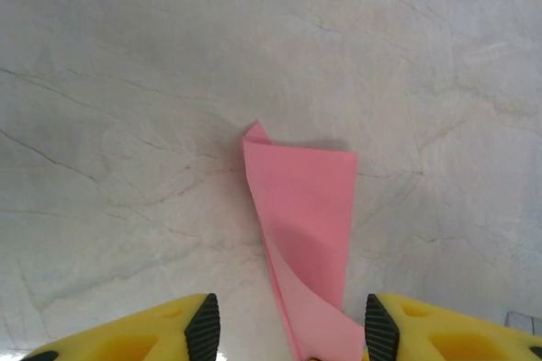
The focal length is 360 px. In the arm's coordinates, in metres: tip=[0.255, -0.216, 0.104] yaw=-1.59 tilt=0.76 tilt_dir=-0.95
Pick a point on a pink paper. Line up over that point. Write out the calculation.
Pink paper: at (303, 187)
Spot straight below the gripper: (173, 249)
Offset right in the image ≈ 0.072 m
Offset up in the image ≈ 0.025 m
Image right, in the arm's axes = (cos(yaw), sin(yaw)) = (cos(-1.59), sin(-1.59)) = (-0.019, -1.000)
Image up, in the arm's axes = (-sin(yaw), cos(yaw)) = (1.000, -0.019)
Move = offset right × image right + offset up × image up = 0.072 × (-0.019, -1.000) + 0.025 × (1.000, -0.019) = (0.024, -0.072) m
Target = tip + move = (0.255, -0.216) + (0.024, -0.072) = (0.279, -0.288) m
Length of the move = √(0.024² + (-0.072)²) = 0.076 m
Lined up to begin with (within 0.02 m)? 0.076 ≥ 0.02, so no
